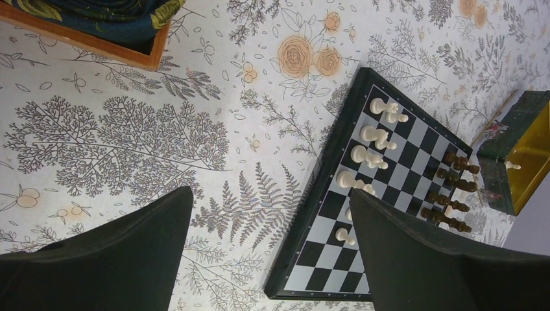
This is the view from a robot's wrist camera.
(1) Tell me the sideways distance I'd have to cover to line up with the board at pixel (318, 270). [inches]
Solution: Probably 2.1in to the right.
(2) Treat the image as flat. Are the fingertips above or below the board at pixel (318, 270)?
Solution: The fingertips appear above the board at pixel (318, 270) in the image.
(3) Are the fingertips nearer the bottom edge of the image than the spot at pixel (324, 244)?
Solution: No.
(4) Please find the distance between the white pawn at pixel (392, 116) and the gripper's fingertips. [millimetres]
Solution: I'd put it at 233mm.
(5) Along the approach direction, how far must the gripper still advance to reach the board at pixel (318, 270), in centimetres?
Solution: Approximately 3.2cm.
